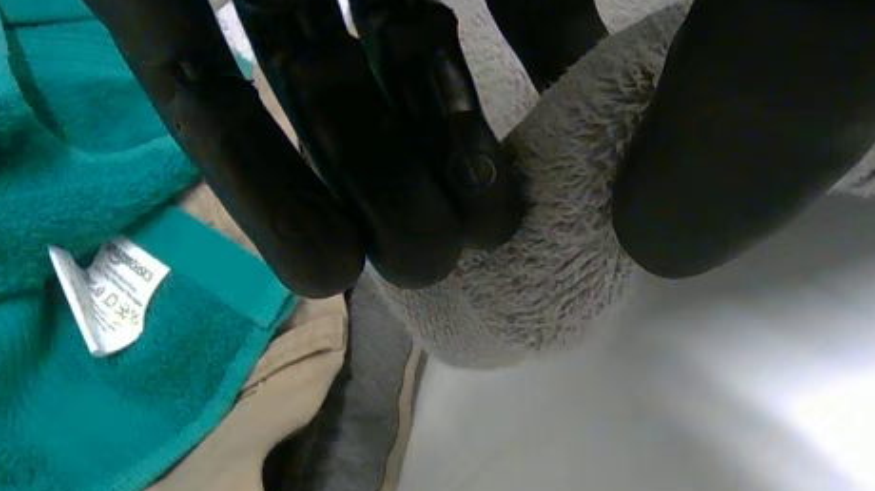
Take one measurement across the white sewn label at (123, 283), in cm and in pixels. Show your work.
Actual size ~ 3.4 cm
Endpoints: (71, 305), (164, 267)
Size in the image = sqrt((164 - 71)**2 + (305 - 267)**2) = 100 px
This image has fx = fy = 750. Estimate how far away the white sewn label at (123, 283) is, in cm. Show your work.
Distance from the camera = focal length * actual size / size in the image = 750 * 3.4 / 100 = 25.5 cm
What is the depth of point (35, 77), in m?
0.312
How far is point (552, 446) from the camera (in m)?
0.197
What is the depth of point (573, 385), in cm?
20.3
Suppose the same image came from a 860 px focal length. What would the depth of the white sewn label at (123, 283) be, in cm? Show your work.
Distance from the camera = focal length * actual size / size in the image = 860 * 3.4 / 100 = 29.2 cm
